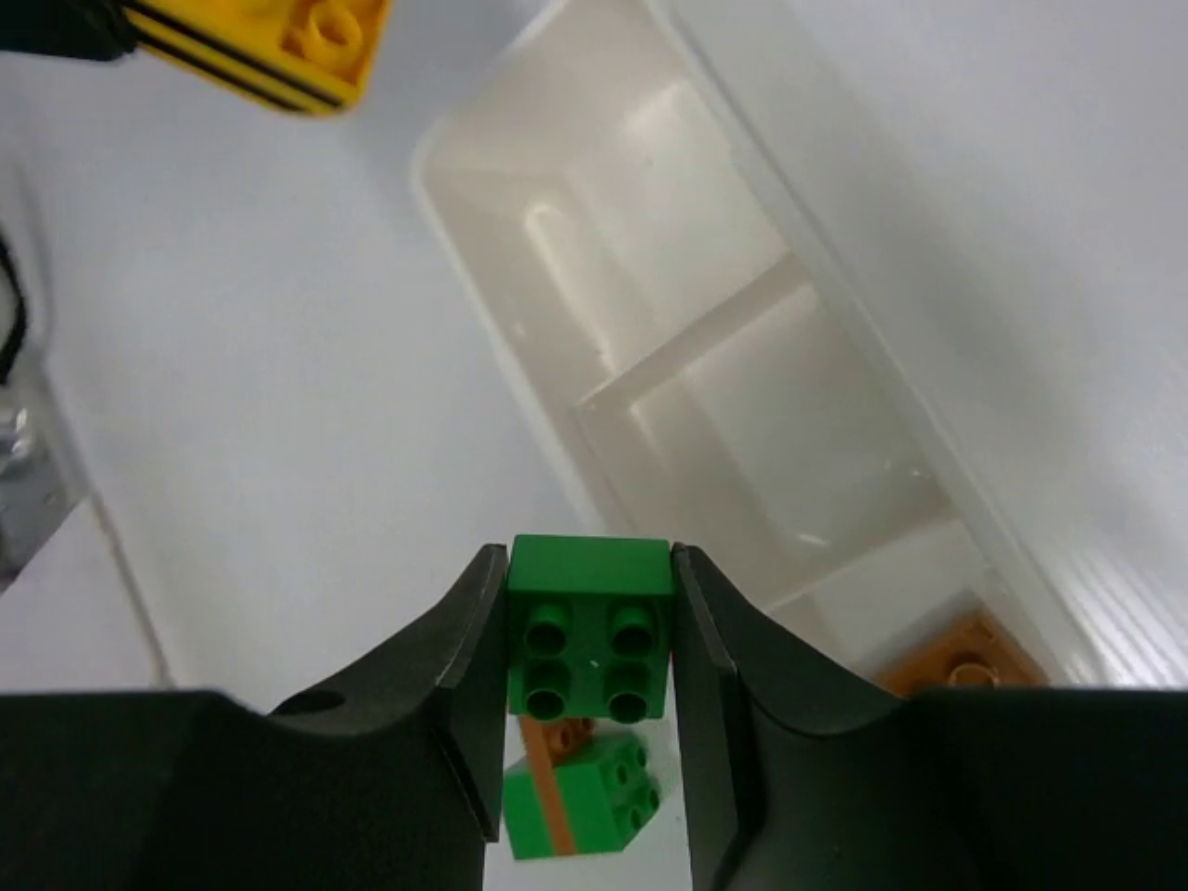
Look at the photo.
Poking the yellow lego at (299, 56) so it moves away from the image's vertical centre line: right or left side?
Right
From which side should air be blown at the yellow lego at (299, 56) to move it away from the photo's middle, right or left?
Right
